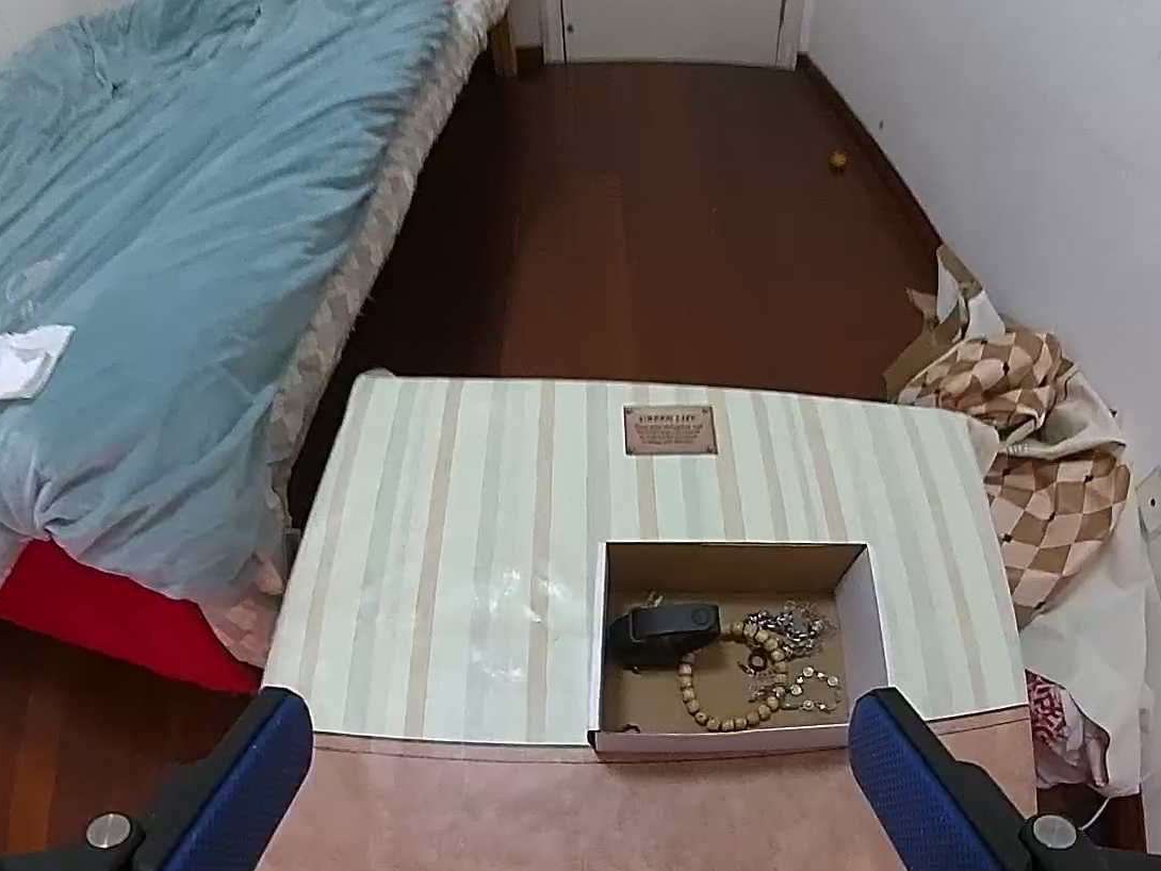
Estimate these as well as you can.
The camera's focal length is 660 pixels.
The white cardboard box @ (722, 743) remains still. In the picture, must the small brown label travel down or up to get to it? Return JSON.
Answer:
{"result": "down"}
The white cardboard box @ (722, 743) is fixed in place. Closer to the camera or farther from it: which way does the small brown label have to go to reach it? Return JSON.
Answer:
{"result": "closer"}
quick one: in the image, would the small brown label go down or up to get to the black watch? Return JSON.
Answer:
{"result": "down"}
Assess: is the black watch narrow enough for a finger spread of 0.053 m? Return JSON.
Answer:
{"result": false}
